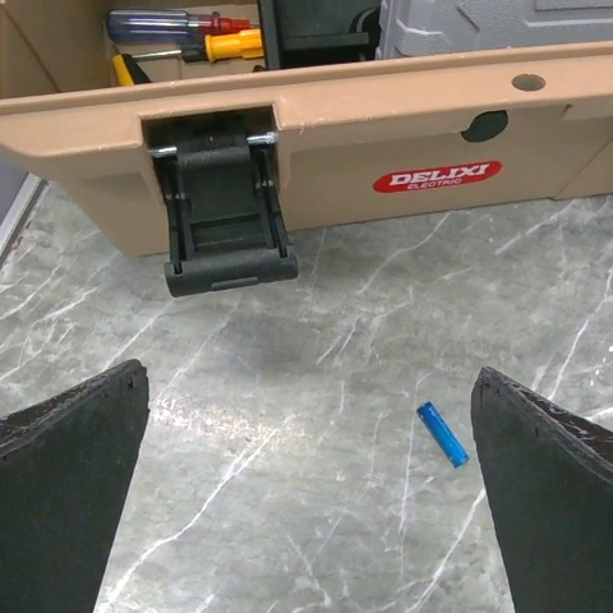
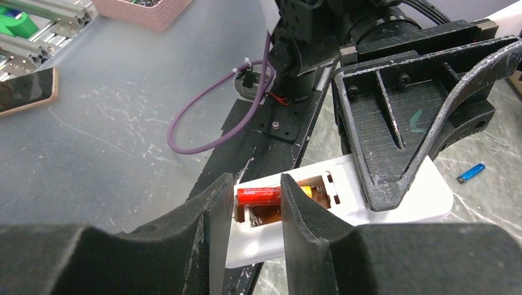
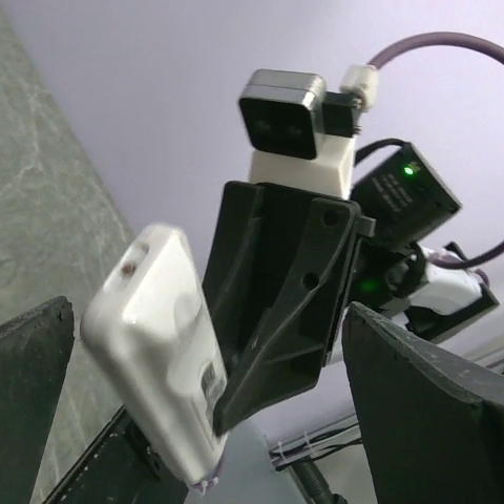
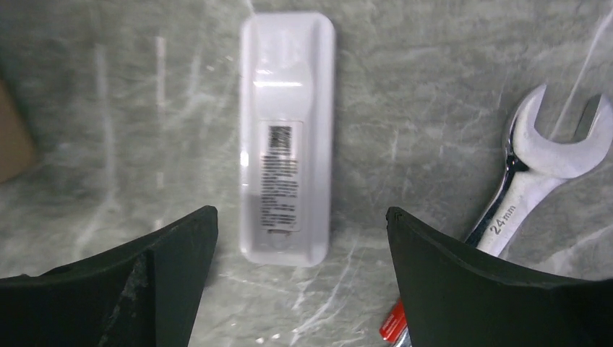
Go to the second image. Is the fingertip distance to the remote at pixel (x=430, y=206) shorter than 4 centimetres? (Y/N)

N

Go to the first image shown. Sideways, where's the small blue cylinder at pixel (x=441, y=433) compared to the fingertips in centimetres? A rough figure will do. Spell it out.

right by seven centimetres

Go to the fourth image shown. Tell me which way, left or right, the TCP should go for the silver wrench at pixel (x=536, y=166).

right

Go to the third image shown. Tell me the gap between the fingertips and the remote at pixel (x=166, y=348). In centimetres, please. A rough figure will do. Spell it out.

two centimetres

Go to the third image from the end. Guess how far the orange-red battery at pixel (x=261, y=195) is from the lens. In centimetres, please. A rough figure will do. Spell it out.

fifteen centimetres

